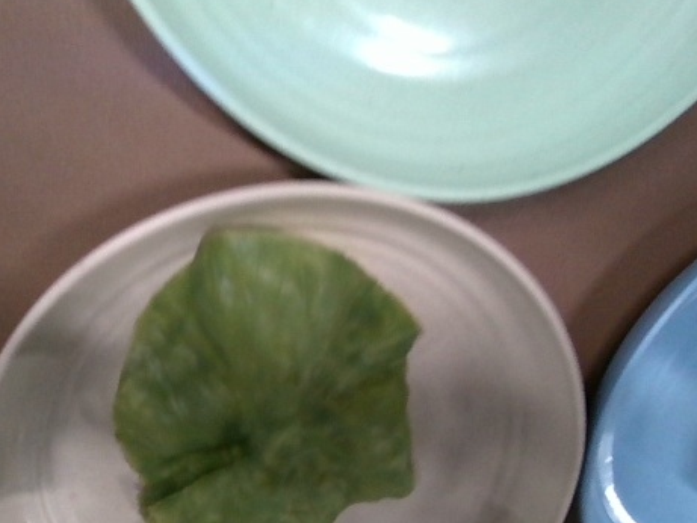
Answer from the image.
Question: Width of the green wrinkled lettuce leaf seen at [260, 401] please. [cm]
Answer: approx. 10 centimeters

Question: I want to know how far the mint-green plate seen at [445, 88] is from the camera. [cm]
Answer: approx. 17 centimeters

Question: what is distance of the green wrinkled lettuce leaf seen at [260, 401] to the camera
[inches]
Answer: approx. 7 inches

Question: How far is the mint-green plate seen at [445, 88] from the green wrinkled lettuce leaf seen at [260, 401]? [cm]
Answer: approx. 10 centimeters

